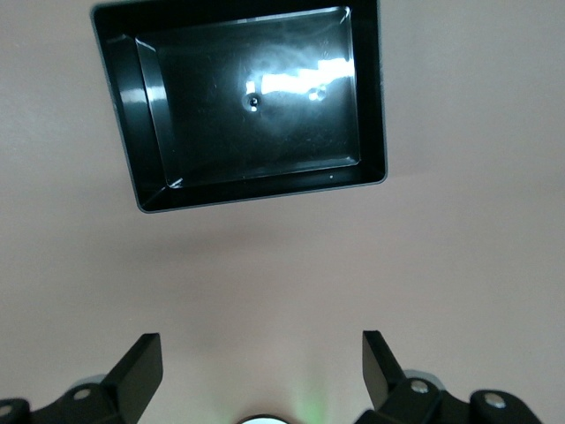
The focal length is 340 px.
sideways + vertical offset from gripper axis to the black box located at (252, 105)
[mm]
Left by 34 millimetres, up by 178 millimetres.

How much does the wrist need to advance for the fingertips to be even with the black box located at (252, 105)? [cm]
36.5 centimetres.

